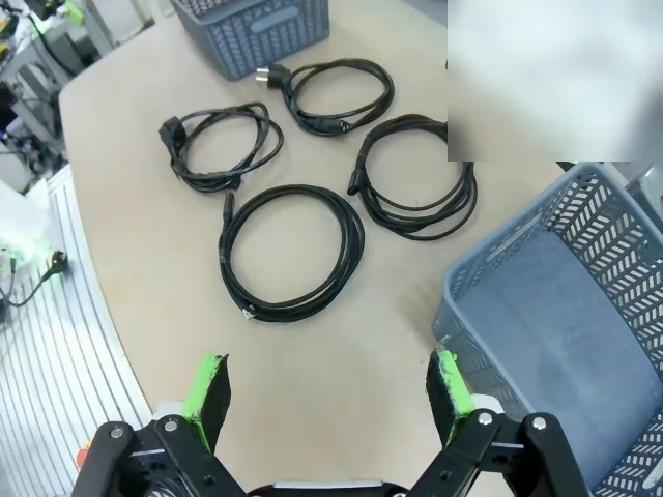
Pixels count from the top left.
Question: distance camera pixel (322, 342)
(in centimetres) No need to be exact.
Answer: 38 centimetres

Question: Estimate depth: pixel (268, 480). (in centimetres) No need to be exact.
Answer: 33 centimetres

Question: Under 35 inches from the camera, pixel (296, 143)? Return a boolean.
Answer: true

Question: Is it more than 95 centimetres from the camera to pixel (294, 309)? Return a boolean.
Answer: false

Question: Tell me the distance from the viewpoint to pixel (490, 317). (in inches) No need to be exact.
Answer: 15 inches

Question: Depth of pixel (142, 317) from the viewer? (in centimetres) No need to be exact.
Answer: 41 centimetres

